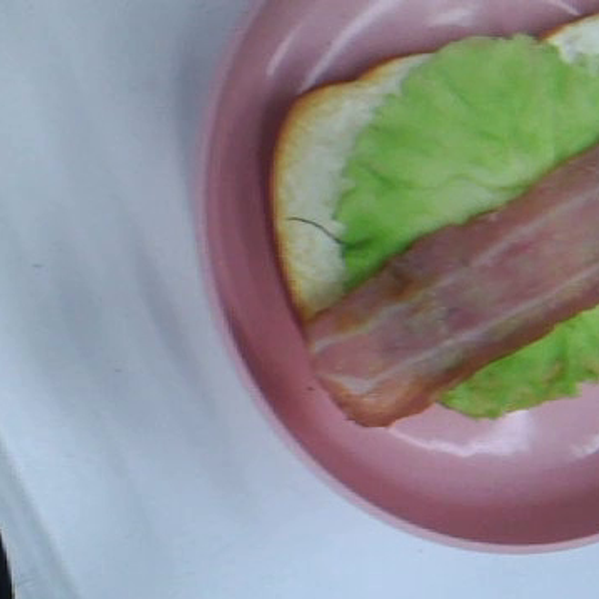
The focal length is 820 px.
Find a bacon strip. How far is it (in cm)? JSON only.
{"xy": [481, 287], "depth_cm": 25.4}
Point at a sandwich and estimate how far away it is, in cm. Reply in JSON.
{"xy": [481, 216], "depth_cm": 25.4}
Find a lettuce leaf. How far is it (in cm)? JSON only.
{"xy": [493, 112], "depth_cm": 25.3}
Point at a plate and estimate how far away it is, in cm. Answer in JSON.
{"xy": [559, 474], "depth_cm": 28.9}
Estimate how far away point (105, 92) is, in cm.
25.2
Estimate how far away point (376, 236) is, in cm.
24.8
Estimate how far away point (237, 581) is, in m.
0.281
